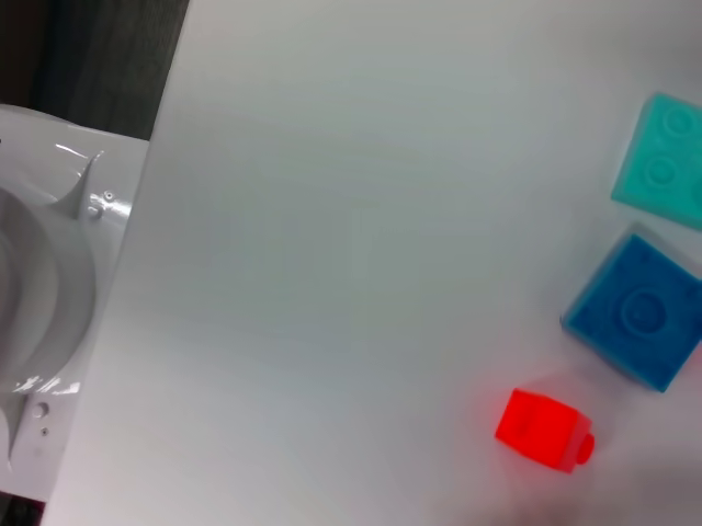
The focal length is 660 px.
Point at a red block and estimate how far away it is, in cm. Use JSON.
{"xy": [543, 431], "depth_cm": 16.2}
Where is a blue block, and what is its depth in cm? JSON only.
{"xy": [634, 323], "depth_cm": 18.5}
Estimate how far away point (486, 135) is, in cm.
20.2
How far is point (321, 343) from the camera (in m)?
0.195
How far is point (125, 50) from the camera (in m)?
1.043
